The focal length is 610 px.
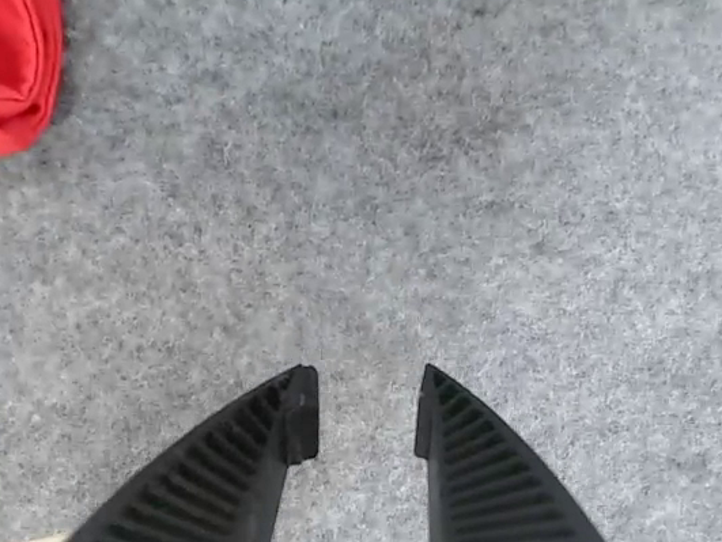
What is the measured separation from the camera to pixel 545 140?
0.205 metres

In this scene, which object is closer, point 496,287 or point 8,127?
point 8,127

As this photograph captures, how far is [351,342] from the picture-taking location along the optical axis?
8.25 inches

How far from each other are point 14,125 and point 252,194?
0.219 ft

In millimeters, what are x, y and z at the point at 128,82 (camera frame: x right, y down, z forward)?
(-69, -56, 184)

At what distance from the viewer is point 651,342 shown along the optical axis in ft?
0.742

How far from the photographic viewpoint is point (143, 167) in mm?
189

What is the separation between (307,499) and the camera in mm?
220

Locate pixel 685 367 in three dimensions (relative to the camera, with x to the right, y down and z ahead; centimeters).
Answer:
(12.2, 3.6, 23.0)

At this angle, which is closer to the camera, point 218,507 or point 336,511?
point 218,507

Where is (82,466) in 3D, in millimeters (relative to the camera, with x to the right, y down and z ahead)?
(-93, 66, 205)

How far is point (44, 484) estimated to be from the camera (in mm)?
204

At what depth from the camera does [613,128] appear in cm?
20.8

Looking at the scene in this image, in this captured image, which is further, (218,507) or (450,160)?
(450,160)

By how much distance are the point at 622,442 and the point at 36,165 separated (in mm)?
224

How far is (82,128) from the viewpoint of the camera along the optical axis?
0.607 feet

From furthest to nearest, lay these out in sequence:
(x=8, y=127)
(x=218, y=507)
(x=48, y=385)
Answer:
1. (x=48, y=385)
2. (x=8, y=127)
3. (x=218, y=507)

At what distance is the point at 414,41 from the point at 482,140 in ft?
0.125

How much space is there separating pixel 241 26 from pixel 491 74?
0.079 m

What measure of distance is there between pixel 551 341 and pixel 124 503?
16.8cm

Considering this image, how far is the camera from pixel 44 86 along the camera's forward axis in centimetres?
16.4

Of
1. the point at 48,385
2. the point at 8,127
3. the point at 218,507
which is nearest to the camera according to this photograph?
the point at 218,507
